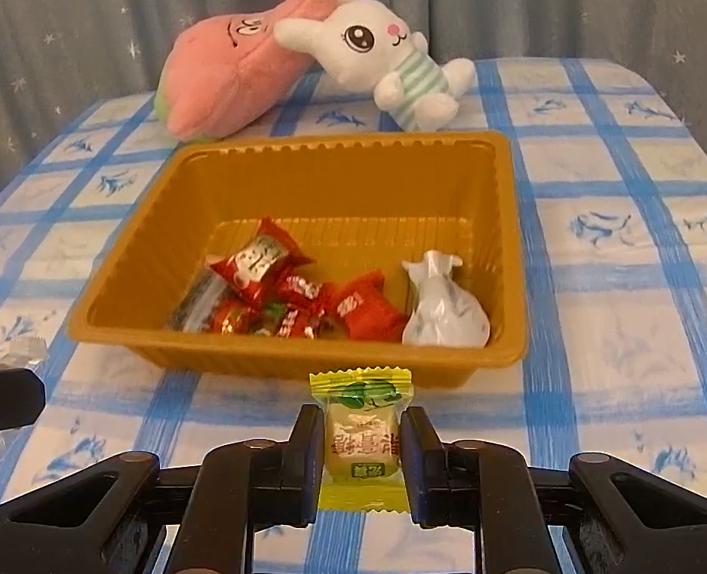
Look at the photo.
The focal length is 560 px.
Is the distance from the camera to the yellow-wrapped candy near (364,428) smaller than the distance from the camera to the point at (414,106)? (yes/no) Yes.
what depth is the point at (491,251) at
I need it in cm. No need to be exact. The point at (491,251) sits about 35cm away.
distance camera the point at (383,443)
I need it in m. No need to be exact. Maybe 0.14m.
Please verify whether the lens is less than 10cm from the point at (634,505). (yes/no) Yes.
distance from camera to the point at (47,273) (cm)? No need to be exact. Estimated at 47cm.
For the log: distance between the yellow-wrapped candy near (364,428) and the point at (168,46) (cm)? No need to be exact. My estimate is 81cm.
